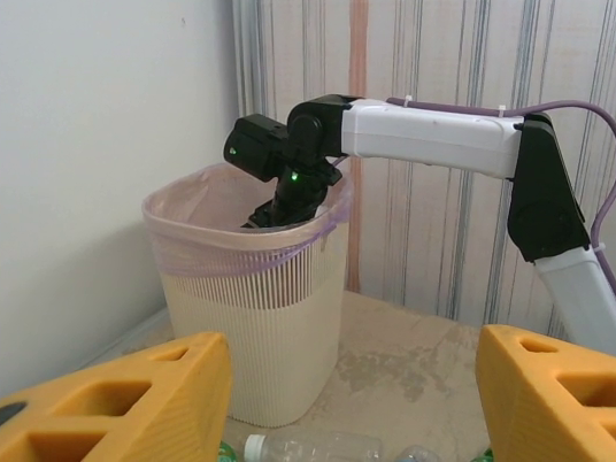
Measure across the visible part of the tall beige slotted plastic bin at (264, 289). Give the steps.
Physical size ≈ 23.7 cm
Edge pixels: (164, 287), (340, 304)
Apparent size = √((340 − 164)² + (304 − 287)²) = 177 px
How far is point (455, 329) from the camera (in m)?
0.811
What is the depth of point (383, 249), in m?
0.945
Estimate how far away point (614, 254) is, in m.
0.741
